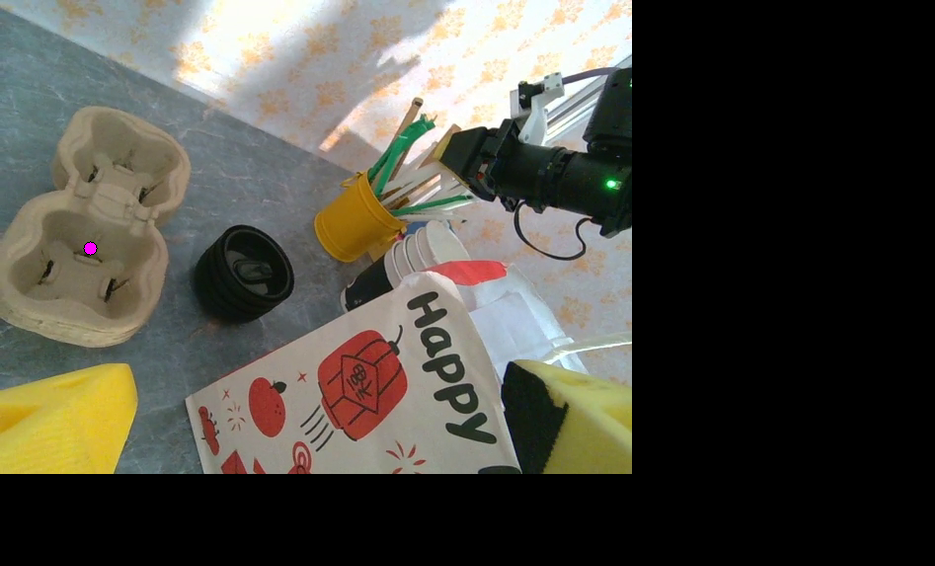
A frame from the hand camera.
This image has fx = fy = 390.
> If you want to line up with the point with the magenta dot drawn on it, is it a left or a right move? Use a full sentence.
Relative to the end effector, the point with the magenta dot drawn on it falls on the left.
